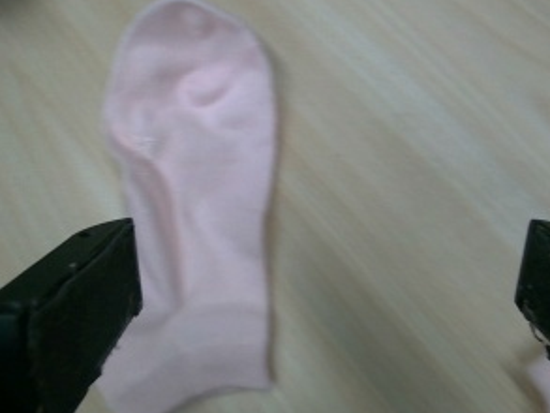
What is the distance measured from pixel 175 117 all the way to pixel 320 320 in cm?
11.4

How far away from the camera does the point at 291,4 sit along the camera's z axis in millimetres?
199

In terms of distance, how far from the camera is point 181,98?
7.86 inches

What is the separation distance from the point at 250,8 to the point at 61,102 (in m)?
0.108

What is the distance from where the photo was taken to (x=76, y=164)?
0.204 metres

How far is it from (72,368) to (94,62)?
18.9 centimetres

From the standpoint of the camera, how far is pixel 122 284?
0.083 metres

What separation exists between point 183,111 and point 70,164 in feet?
0.206

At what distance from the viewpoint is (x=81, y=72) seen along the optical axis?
0.704 ft

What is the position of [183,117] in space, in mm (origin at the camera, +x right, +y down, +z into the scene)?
(-43, -42, 194)

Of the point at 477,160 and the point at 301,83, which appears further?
the point at 301,83

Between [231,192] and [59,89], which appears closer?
[231,192]

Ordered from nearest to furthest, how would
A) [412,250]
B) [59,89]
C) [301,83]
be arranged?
[412,250] → [301,83] → [59,89]

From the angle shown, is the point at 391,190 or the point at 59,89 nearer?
the point at 391,190

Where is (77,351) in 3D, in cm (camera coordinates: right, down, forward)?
(-3.2, 2.4, 6.8)

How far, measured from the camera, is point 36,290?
0.063 meters

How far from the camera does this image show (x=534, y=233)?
0.081m

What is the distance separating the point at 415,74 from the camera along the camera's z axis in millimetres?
181

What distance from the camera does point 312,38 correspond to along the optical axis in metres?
0.194

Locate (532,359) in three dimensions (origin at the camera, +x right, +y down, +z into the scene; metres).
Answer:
(0.100, 0.059, 0.153)

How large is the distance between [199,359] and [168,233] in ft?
0.183

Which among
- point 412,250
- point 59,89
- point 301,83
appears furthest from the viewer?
point 59,89

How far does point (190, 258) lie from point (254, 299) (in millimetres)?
34
